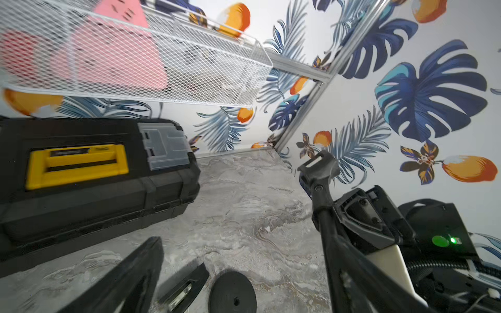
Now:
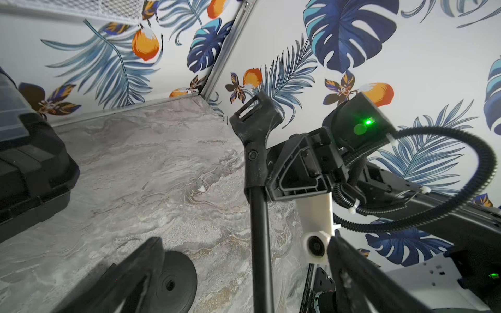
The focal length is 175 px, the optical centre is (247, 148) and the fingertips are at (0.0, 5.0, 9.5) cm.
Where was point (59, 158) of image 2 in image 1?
[197, 179]
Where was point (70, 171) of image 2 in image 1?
[197, 188]
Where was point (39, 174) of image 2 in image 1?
[187, 186]
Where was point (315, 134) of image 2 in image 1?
[371, 191]
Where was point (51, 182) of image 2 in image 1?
[189, 192]
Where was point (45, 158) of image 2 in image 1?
[192, 177]
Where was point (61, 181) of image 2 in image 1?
[192, 193]
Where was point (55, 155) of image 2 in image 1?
[196, 177]
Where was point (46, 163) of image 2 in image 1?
[192, 180]
